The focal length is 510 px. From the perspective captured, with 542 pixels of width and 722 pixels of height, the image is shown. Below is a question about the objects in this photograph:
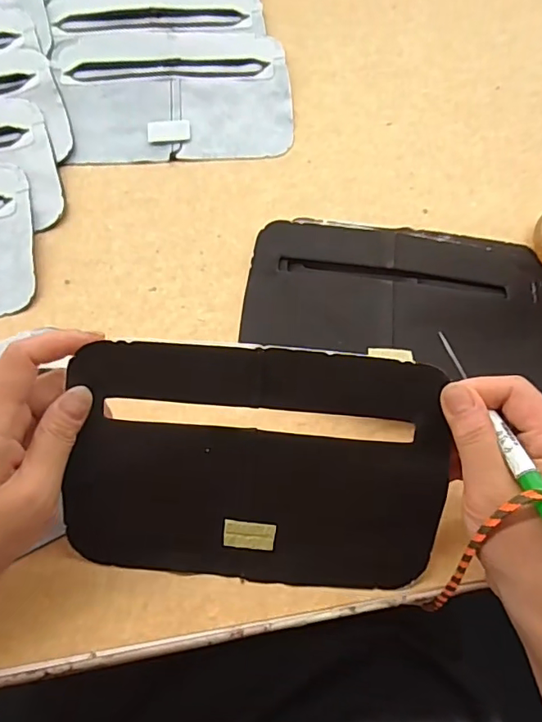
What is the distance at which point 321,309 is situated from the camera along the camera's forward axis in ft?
1.109

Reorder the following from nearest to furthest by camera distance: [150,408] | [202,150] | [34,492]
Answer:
[34,492], [150,408], [202,150]

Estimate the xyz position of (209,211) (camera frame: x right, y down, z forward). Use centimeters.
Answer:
(-4.6, -11.0, 37.6)

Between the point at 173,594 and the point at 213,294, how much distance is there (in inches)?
7.43

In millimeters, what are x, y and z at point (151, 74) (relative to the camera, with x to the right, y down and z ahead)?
(-98, -233, 416)

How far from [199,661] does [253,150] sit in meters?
0.402

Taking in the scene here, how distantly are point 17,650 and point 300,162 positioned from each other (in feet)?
1.203

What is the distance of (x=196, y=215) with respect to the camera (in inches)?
14.77

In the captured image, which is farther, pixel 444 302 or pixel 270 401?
pixel 444 302

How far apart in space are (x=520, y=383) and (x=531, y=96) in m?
0.313

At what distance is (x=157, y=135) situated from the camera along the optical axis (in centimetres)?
39.6

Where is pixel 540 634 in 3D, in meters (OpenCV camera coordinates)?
(0.122, 0.123, 0.230)

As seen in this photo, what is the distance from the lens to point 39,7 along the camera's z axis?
0.433 m

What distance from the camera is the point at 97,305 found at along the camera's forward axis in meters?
0.347

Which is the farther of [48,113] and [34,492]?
[48,113]

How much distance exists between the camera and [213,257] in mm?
362

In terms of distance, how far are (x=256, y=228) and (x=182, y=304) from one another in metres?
0.079

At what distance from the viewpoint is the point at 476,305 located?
0.340 m

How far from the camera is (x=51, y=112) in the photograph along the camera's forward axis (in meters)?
0.399

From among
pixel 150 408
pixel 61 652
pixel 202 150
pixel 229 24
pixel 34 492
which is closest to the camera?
pixel 34 492

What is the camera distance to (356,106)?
42.0 cm

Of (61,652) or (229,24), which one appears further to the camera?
(229,24)

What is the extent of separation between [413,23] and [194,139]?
9.16 inches
